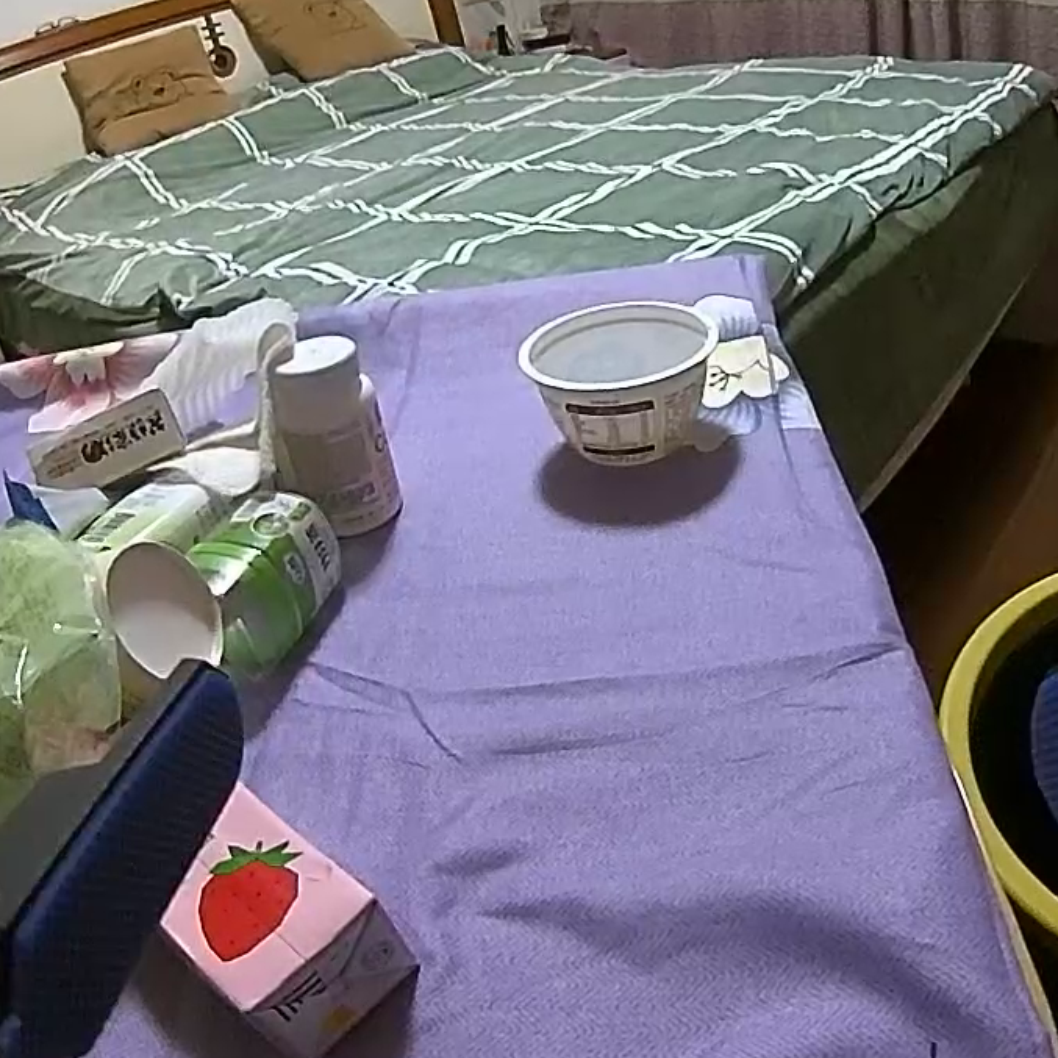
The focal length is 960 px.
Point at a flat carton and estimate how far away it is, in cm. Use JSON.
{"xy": [107, 453], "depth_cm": 38.2}
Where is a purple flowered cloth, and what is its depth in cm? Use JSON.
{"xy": [646, 633], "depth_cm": 35.1}
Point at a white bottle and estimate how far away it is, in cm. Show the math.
Pixel: (333, 438)
Endpoints: (299, 341), (350, 536)
Apparent span = sqrt((350 - 299)^2 + (536 - 341)^2) = 202 px
Physical span: about 9.2 cm
Depth = focal length * physical span / apparent span = 960 * 9.2 / 202 = 43.7 cm
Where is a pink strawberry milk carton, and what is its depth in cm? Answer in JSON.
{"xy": [286, 930], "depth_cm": 20.5}
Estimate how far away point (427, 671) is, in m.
0.346
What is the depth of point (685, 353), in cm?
47.3
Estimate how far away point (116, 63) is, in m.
2.215
